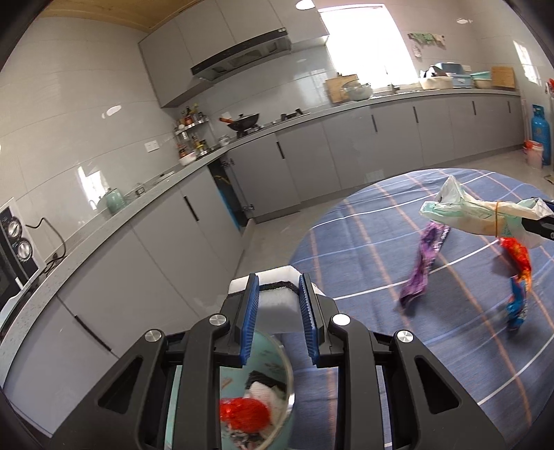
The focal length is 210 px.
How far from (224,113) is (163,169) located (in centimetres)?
89.9

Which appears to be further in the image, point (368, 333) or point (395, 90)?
point (395, 90)

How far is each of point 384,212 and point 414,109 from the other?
1.687 m

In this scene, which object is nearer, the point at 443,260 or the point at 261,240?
the point at 443,260

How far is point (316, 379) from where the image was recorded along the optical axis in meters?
0.160

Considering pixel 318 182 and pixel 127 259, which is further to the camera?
pixel 318 182

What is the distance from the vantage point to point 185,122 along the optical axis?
6.216 ft

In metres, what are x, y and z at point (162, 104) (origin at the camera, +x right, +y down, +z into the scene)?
(-1.169, -1.260, 1.688)

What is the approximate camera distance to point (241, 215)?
1917mm

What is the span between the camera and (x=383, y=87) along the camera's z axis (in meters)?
1.721

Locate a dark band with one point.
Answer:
(278,285)

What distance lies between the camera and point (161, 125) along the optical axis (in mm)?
1707

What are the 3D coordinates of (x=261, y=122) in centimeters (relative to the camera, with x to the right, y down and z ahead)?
(-16.3, -109.5, 204.2)

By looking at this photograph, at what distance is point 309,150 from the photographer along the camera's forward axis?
5.404 ft

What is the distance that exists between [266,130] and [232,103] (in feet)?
2.485

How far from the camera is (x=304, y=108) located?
76.71 inches

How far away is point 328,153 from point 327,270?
1543 millimetres

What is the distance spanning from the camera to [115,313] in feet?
1.563
